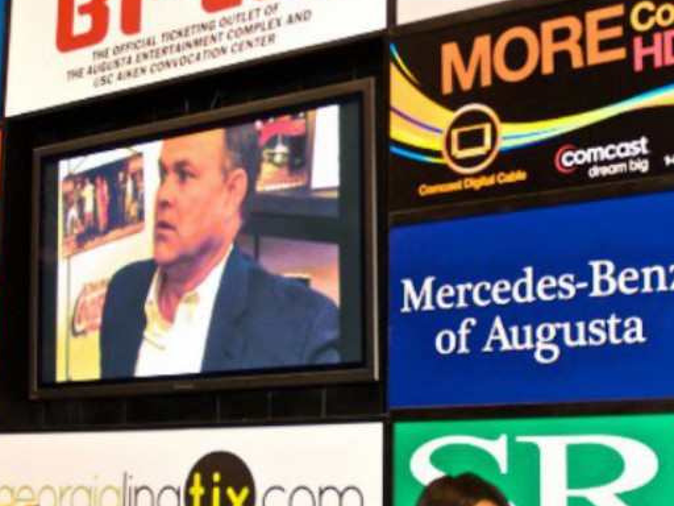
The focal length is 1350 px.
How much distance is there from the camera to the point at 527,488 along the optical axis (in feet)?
11.9

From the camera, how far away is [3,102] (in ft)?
17.3

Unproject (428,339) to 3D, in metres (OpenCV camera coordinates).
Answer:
(0.27, 0.25, 3.92)

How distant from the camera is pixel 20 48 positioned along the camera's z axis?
5.23 m

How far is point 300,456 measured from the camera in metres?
4.18

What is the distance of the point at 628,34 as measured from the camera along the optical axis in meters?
3.65

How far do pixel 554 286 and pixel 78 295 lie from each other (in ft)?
6.43

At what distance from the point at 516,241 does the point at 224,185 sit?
117cm

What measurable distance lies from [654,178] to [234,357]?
1572mm

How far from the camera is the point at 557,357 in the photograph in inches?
144

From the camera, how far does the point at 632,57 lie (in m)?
3.63

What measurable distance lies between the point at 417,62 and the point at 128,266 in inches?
52.8

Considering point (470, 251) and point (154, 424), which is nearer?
point (470, 251)

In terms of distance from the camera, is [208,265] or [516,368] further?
[208,265]

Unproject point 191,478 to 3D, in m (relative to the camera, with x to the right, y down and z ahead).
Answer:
(-0.48, 0.75, 4.44)

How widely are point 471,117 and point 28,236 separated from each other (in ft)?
6.80

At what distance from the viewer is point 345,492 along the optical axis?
403 centimetres

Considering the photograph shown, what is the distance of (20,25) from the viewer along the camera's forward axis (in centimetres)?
524

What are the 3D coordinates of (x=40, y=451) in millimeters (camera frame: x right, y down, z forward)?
(-1080, 721, 4886)

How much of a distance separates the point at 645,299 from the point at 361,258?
96 cm

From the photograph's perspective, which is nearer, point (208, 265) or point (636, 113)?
point (636, 113)
